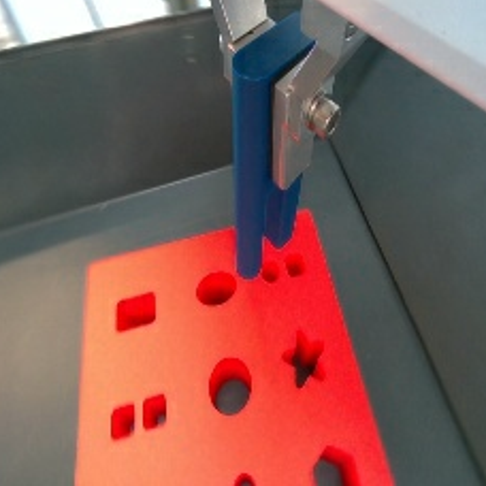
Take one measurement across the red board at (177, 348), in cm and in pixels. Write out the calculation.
Physical size ≈ 23.2 cm
Edges: (84, 348), (350, 348)
Size in pixels = 350 - 84 = 266 px
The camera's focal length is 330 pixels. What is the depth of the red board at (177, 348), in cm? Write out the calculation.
Depth = focal length · physical size / size in pixels = 330 · 23.2 / 266 = 28.8 cm
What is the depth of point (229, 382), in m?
0.32
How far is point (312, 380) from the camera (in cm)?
27.8
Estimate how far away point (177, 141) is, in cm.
41.3
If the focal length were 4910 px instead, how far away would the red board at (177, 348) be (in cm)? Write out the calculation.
Depth = focal length · physical size / size in pixels = 4910 · 23.2 / 266 = 428.2 cm
